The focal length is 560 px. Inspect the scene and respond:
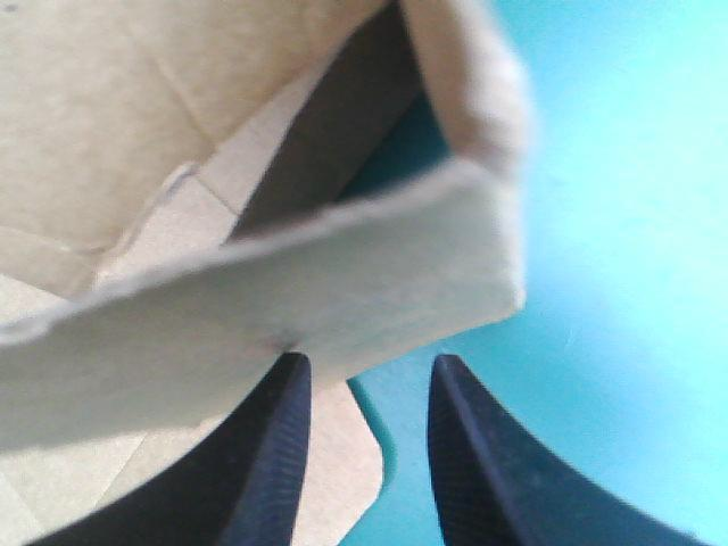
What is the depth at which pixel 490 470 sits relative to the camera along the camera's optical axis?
77 millimetres

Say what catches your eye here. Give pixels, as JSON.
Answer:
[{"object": "cover", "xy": [387, 284]}]

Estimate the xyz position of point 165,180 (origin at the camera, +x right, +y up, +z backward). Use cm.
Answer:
(-9.1, 3.1, -26.2)

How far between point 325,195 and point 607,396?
0.133 meters

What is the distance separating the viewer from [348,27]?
24.2cm

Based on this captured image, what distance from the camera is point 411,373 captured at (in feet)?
0.731

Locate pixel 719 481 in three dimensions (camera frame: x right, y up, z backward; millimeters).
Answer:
(118, -78, -187)

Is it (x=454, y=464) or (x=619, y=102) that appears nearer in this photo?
(x=454, y=464)

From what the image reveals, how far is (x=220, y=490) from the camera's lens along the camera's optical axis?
7.0 cm

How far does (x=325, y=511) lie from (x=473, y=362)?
8.5 cm

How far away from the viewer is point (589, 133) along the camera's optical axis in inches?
8.18

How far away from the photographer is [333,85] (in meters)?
0.243

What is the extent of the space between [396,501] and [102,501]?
141mm

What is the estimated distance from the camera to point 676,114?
0.199 meters

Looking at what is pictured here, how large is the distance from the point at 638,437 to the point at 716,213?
8.1 centimetres

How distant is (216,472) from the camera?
75 mm

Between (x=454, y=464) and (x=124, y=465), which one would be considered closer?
(x=454, y=464)
